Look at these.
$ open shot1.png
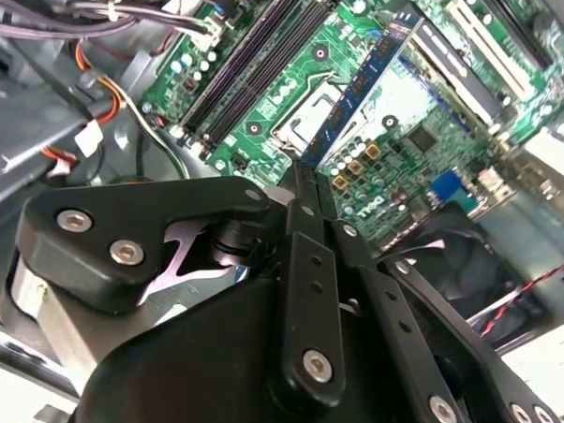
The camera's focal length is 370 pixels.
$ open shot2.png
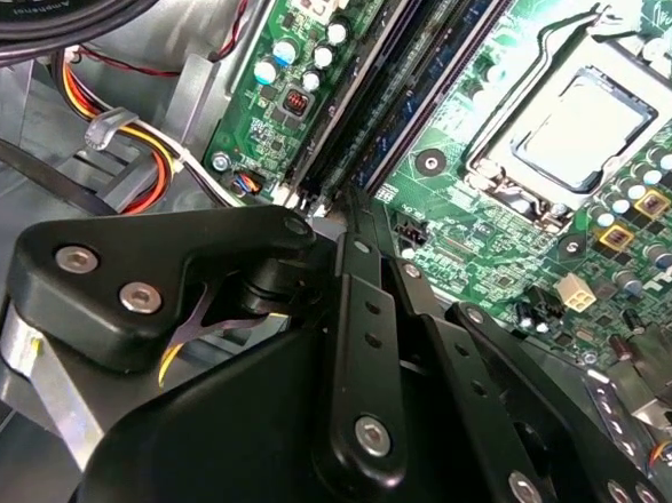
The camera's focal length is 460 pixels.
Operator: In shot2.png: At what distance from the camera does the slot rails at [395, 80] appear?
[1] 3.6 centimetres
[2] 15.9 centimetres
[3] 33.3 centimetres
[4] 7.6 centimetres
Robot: 2
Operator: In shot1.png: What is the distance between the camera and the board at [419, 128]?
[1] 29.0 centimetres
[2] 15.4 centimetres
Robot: 1
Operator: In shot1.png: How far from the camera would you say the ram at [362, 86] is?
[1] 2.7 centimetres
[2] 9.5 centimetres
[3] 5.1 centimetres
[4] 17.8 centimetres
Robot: 4
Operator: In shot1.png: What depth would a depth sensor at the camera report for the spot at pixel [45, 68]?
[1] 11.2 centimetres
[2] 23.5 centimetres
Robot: 2
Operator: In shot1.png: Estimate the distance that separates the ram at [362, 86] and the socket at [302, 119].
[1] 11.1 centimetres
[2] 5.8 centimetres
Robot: 1
